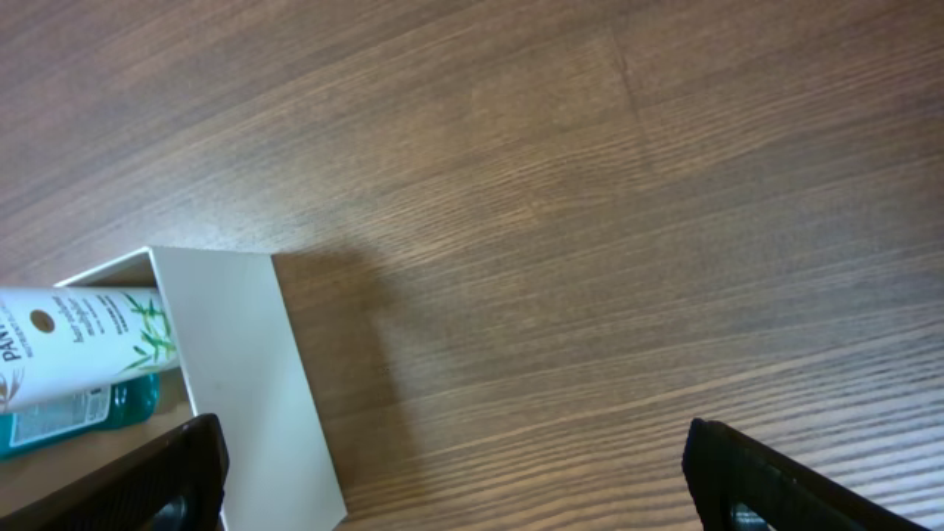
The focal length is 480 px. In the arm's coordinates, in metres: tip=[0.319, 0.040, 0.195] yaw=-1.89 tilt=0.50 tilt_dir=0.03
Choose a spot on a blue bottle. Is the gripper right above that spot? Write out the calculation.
Blue bottle: pixel (115, 406)
Going straight down, the gripper lands at: (529, 333)
Offset right in the image: about -0.270 m
Offset up in the image: about -0.053 m
Image right, in the arm's axes = (cos(yaw), sin(yaw)) = (cos(-1.89), sin(-1.89)) = (-0.314, -0.949)
Image up, in the arm's axes = (-sin(yaw), cos(yaw)) = (0.949, -0.314)
Move = offset right * image right + offset up * image up = -0.270 * (-0.314, -0.949) + (-0.053) * (0.949, -0.314) = (0.034, 0.273) m
New position = tip + move = (0.319, 0.040) + (0.034, 0.273) = (0.353, 0.313) m
Distance to move = sqrt(0.034^2 + 0.273^2) = 0.275 m
Lined up (within 0.02 m)? 0.275 >= 0.02, so no
